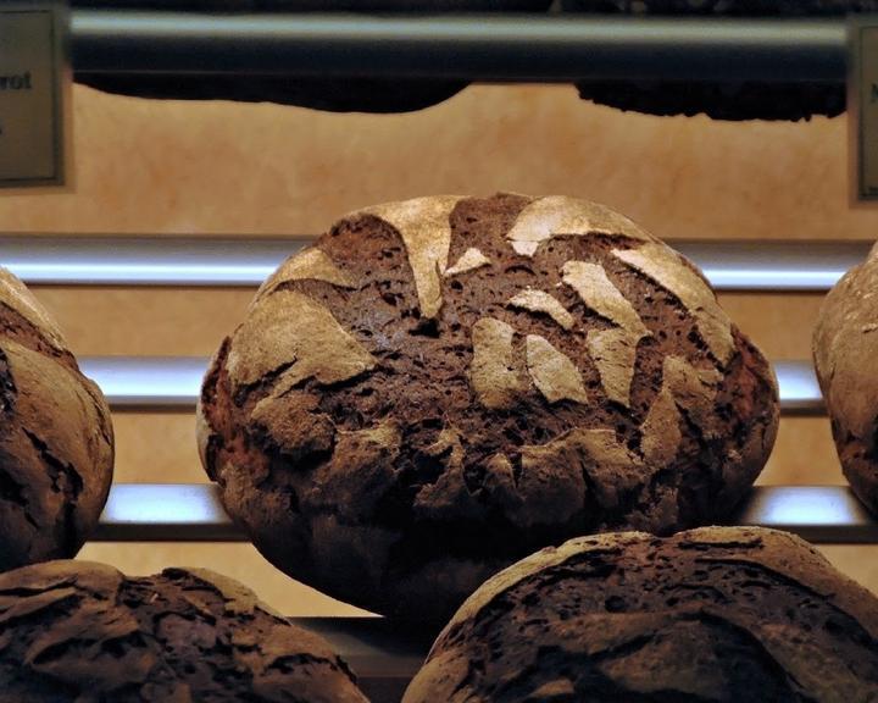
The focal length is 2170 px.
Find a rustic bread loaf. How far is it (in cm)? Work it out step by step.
Location: (477, 396)
Edge pixels: (199, 439), (760, 356)
Apparent size = √((760 - 199)² + (439 - 356)²) = 567 px
Actual size ≈ 27.9 cm
Distance from the camera = focal length · actual size / apparent size = 2170 · 27.9 / 567 = 106.8 cm
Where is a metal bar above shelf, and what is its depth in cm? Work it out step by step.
Location: (462, 45)
Edge pixels: (72, 39), (840, 51)
Apparent size = √((840 - 72)² + (51 - 39)²) = 768 px
Actual size ≈ 33.6 cm
Distance from the camera = focal length · actual size / apparent size = 2170 · 33.6 / 768 = 94.9 cm
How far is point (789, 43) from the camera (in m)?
0.954
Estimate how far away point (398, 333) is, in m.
1.078
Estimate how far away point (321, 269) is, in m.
1.123
